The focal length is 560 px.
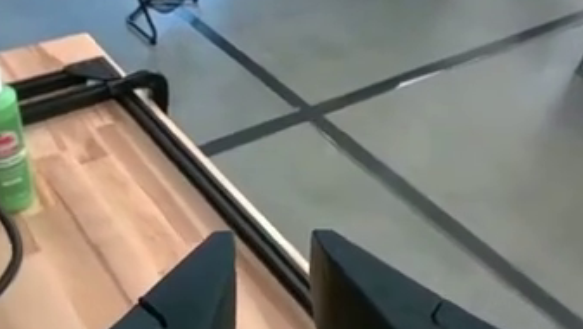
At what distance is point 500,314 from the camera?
1695mm

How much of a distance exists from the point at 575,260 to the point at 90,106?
170.2cm

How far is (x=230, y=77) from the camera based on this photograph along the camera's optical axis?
247.1 centimetres

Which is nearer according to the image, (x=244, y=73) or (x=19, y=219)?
(x=19, y=219)

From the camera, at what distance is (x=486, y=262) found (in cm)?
184.6

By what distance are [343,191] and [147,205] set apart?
1.423 meters

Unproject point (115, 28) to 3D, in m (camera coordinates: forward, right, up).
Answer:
(2.643, -0.852, 0.655)

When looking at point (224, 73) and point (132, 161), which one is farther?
point (224, 73)

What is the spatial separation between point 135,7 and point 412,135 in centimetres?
155.9

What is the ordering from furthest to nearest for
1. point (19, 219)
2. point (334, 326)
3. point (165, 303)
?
point (19, 219), point (334, 326), point (165, 303)

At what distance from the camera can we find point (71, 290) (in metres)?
0.521

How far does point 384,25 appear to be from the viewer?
3072 millimetres

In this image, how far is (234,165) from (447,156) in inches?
32.97

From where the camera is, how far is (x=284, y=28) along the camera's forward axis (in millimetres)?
2886

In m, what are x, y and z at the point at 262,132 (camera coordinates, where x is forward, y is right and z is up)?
(2.202, -0.120, 0.125)

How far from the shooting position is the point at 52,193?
60.9cm

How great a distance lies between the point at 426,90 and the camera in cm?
260.8

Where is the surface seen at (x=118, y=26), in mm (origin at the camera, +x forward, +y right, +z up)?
(2663, -842, 668)

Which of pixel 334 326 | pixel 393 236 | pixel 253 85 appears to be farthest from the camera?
pixel 253 85

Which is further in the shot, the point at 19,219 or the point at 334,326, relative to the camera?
the point at 19,219

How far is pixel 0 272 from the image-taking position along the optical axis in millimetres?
520

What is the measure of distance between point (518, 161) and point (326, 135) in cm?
75.0

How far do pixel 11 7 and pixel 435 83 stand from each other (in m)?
2.077
